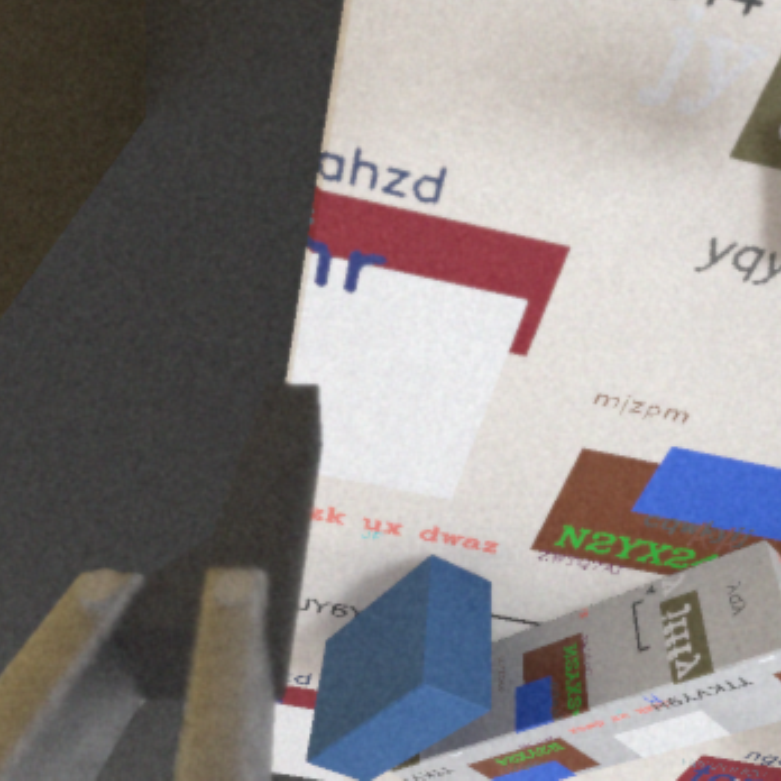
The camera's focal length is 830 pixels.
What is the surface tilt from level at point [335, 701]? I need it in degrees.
90 deg
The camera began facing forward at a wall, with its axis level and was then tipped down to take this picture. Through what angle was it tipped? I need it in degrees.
46 deg
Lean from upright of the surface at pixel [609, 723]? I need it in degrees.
90 deg
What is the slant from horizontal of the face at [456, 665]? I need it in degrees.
90 deg
